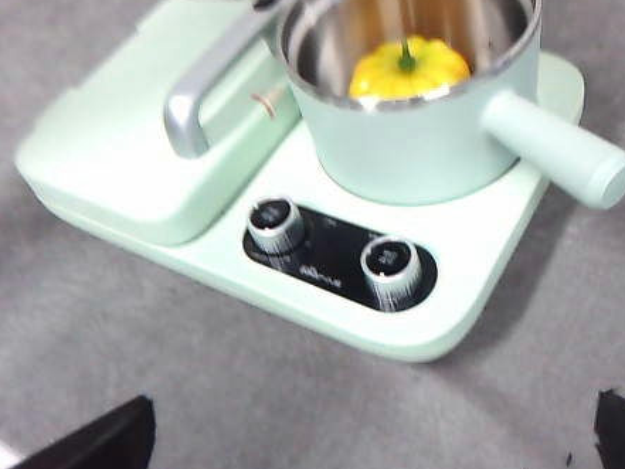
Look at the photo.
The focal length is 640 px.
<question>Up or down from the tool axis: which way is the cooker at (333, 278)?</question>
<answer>In gripper coordinates, pointing straight at the cooker at (333, 278) requires the gripper to move down.</answer>
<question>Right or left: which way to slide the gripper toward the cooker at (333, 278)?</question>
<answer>Aligning the TCP with the cooker at (333, 278) requires a shift to the left.</answer>
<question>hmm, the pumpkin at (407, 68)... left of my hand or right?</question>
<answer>The side of the gripper that the pumpkin at (407, 68) is on is the right.</answer>
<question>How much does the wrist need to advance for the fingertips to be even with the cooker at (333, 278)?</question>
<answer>Only counting the approach direction, the cooker at (333, 278) is forward of the fingertip plane by 246 mm.</answer>
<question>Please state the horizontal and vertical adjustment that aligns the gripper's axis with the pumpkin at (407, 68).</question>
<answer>To line the gripper up with the pumpkin at (407, 68) in its own frame, it should move 21 mm right and 40 mm up.</answer>
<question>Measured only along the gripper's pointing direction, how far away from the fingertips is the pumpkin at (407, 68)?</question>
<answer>Projected onto the approach axis, the distance from the fingertips to the pumpkin at (407, 68) comes to 309 mm.</answer>
